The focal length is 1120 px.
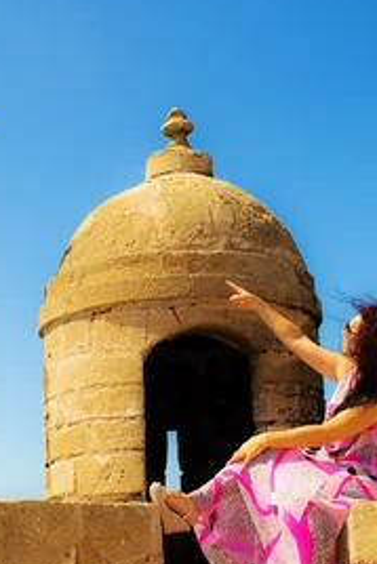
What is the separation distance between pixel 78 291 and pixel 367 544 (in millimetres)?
2808

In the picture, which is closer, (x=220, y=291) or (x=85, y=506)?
(x=85, y=506)

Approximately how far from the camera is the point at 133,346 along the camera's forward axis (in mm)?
6858

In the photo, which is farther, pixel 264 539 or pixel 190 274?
pixel 190 274

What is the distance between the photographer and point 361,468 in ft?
17.5

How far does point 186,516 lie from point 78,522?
67 cm

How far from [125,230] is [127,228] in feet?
0.06

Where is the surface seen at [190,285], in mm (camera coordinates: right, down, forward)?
(13, 19, 6845)

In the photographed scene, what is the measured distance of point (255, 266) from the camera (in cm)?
704

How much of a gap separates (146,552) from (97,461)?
1.85m

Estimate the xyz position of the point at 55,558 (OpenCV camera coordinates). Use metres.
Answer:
(-0.53, 1.11, 4.60)

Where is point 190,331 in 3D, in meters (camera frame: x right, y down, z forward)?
(0.01, 0.31, 7.06)

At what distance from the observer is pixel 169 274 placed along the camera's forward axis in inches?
270

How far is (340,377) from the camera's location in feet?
18.9

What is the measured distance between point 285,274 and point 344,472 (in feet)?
7.16

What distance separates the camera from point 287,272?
723cm

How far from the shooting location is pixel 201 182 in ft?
24.6

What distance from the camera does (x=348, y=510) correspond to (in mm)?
5117

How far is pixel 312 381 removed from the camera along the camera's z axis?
23.3 ft

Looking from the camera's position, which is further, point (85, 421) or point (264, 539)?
point (85, 421)

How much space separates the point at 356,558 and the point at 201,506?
736 millimetres
